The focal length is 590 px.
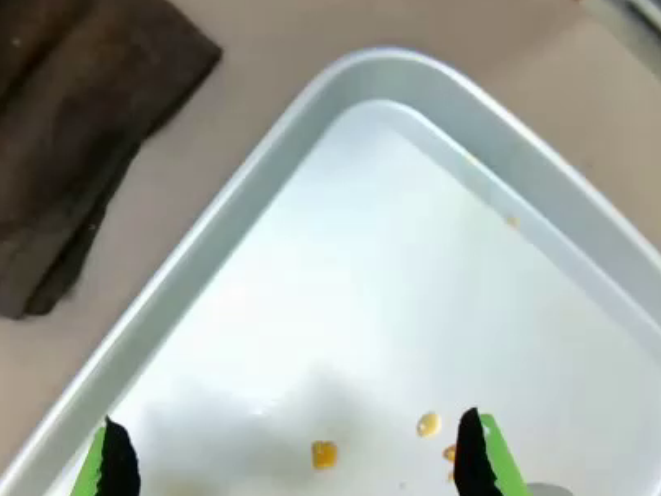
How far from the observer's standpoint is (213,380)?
23.9 cm

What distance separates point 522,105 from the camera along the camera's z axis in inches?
11.89

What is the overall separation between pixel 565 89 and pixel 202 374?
0.24 m

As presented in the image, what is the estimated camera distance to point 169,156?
254 millimetres

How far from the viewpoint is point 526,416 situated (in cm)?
26.9

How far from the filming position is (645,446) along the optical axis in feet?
0.93

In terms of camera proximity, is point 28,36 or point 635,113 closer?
point 28,36

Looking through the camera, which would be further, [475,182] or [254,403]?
[475,182]

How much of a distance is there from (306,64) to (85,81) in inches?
4.08

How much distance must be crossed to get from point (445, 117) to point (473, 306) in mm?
90

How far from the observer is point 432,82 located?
0.27 meters

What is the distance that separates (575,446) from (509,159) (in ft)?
0.48

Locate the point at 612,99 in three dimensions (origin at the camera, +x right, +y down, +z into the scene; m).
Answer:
(0.168, -0.087, 0.319)

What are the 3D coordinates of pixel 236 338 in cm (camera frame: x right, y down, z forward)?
(-3.9, 3.7, 24.4)

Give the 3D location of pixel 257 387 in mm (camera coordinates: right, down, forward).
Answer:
(-30, 58, 243)

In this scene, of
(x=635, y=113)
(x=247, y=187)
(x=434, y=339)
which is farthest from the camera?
(x=635, y=113)

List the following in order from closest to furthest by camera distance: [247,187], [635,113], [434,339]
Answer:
[247,187]
[434,339]
[635,113]

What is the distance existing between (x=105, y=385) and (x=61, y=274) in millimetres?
52

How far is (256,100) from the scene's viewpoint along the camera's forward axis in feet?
0.88

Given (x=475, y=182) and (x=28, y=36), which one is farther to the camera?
(x=475, y=182)

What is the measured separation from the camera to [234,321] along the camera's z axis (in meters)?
0.24

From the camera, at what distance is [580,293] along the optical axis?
0.944 feet

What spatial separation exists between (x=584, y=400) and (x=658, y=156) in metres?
0.15
